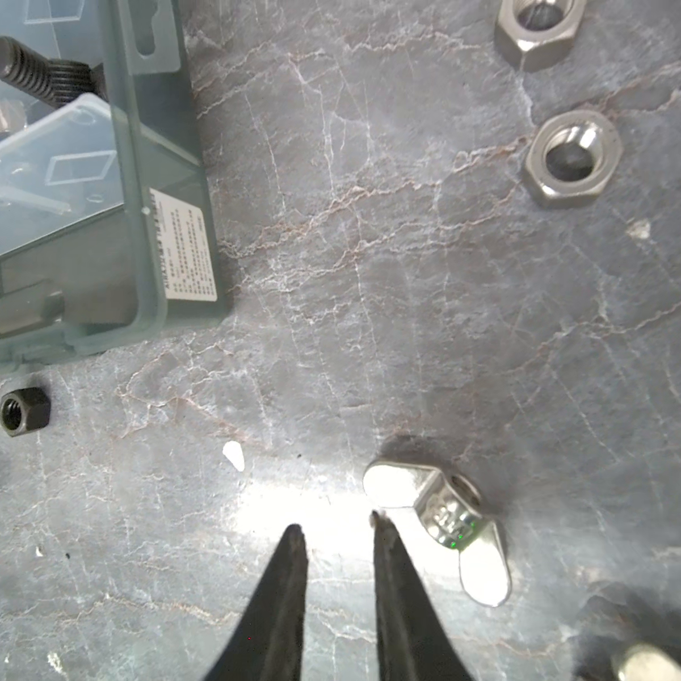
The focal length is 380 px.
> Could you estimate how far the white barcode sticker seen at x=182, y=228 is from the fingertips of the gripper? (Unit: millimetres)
roughly 109 mm
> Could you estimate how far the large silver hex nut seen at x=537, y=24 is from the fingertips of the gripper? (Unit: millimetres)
roughly 160 mm
